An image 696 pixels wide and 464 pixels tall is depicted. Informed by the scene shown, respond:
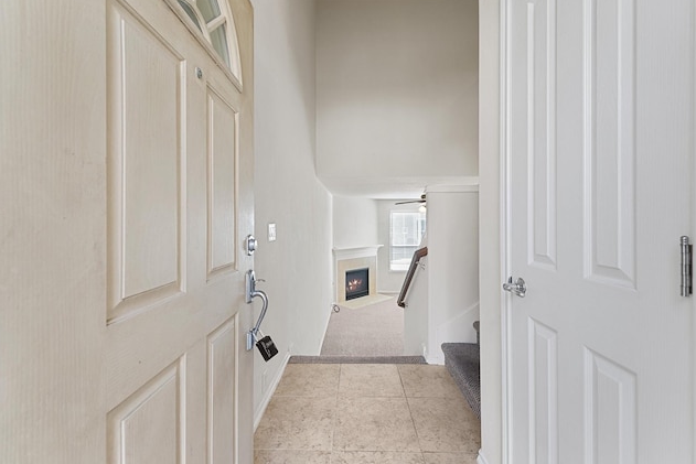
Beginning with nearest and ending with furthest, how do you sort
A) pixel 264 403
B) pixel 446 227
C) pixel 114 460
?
pixel 114 460
pixel 264 403
pixel 446 227

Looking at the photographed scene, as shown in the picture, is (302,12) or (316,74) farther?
(316,74)

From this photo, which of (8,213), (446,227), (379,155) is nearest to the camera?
(8,213)

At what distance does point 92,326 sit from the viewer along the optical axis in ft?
1.57

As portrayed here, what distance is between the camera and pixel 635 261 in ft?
2.18

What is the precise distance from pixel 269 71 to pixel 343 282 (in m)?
5.15

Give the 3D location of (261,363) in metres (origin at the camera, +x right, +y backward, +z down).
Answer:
(-0.52, -1.83, 0.79)

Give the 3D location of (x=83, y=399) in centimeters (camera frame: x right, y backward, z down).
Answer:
(-41, -47, 26)

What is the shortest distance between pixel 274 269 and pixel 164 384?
1377 millimetres

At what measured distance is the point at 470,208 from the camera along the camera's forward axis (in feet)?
7.89

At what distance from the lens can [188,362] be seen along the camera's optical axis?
29.4 inches

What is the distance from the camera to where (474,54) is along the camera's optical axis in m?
3.68

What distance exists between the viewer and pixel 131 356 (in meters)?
0.57

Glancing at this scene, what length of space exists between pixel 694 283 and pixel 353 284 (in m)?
6.59

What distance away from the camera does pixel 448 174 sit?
147 inches

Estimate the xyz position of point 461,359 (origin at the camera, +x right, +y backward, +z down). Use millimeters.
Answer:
(801, -2129, 901)

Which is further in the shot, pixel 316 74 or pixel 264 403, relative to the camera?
pixel 316 74

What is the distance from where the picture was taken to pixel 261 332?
1.81 m

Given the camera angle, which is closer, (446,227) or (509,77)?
(509,77)

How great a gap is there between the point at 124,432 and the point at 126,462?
0.06m

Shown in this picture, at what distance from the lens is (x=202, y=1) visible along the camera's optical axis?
0.90 metres

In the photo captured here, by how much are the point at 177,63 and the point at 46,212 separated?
47 centimetres

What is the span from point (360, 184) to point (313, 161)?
99 centimetres
